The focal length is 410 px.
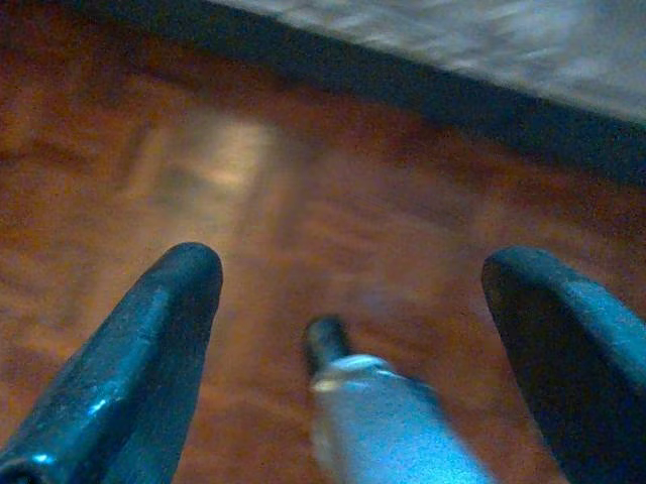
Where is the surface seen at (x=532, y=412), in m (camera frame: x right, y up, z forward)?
(0.043, -0.035, 0.082)

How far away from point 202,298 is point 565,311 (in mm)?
71

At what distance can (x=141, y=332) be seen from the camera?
2.46 inches

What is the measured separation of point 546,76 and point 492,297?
0.434 metres

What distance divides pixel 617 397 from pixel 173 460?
73 millimetres

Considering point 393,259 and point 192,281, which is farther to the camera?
point 393,259

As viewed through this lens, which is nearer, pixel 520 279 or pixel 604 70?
pixel 520 279

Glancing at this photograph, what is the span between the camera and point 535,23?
0.379 meters

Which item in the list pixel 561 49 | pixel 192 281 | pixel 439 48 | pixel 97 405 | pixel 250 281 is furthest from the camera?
pixel 250 281

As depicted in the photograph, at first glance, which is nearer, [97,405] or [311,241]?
[97,405]

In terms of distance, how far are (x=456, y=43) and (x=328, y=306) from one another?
40.1cm

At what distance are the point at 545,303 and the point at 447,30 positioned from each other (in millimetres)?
426

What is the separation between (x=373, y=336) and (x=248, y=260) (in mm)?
231

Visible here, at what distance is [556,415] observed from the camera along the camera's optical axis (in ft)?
0.243

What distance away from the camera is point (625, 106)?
438 millimetres

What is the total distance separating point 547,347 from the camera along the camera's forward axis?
0.075 m

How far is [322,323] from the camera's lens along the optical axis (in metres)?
0.628

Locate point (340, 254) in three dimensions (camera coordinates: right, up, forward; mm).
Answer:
(28, -20, 648)

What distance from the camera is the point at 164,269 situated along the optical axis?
8.2cm

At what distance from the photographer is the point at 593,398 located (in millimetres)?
64

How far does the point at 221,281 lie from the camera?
107mm

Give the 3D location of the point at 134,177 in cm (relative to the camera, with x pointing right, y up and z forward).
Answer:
(-32.7, 11.2, 70.1)

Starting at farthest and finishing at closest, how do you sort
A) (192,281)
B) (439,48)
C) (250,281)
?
(250,281), (439,48), (192,281)
